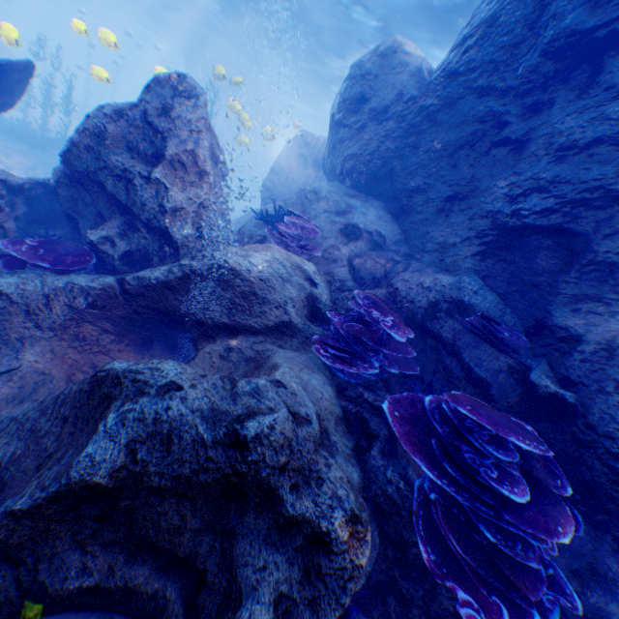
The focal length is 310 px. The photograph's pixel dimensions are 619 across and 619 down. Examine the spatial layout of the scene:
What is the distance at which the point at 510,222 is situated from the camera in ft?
15.4

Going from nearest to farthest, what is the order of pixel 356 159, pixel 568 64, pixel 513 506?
pixel 513 506 < pixel 568 64 < pixel 356 159

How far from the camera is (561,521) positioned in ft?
8.82

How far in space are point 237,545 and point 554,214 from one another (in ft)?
17.6

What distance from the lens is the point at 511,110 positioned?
5.20 metres

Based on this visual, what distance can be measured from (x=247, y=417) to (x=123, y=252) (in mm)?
4257

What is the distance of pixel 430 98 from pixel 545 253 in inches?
158

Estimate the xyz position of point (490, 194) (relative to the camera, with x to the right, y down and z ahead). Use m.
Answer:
(3.05, -1.93, 5.21)

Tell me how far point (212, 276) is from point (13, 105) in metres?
8.60

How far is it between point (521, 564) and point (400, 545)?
103 cm

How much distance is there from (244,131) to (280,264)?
117 ft

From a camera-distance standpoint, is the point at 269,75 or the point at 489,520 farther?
the point at 269,75

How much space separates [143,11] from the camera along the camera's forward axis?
31.4 metres

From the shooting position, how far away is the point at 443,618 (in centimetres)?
305

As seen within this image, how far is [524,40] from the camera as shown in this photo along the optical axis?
16.1 ft

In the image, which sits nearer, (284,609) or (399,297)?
(284,609)

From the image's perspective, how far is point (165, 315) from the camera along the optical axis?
15.6ft

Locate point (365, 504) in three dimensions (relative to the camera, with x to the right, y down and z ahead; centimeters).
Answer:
(48, 169, 269)

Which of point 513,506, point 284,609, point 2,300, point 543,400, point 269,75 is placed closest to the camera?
point 284,609

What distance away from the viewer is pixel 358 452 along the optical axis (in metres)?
3.46

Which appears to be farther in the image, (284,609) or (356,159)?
(356,159)

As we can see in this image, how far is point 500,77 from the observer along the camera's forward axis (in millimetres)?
5266

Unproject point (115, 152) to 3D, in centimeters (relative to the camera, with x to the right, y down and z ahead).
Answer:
(-308, -250, 492)
